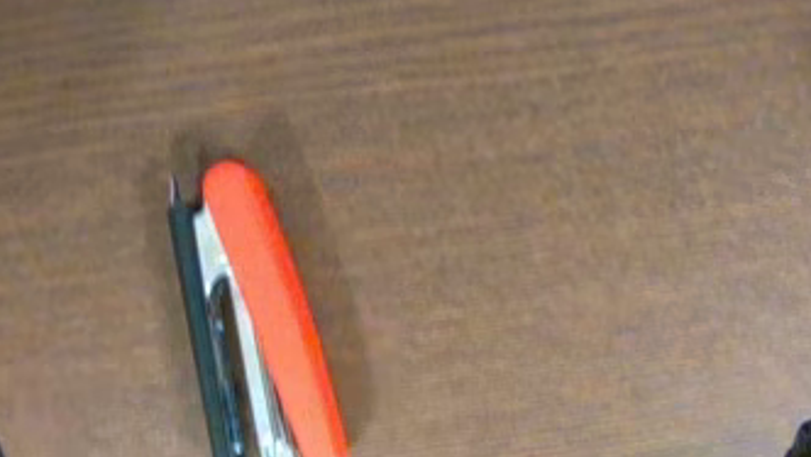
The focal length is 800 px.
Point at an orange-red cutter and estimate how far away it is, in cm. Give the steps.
Position in the image: (245, 301)
Opposite edges: (192, 338), (310, 315)
Size in pixels = √((310 - 192)² + (338 - 315)²) = 120 px
True size ≈ 3.9 cm
Depth = focal length × true size / size in pixels = 800 × 3.9 / 120 = 26.0 cm
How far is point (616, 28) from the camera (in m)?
0.270
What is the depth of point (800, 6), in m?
0.264
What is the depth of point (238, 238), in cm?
25.2
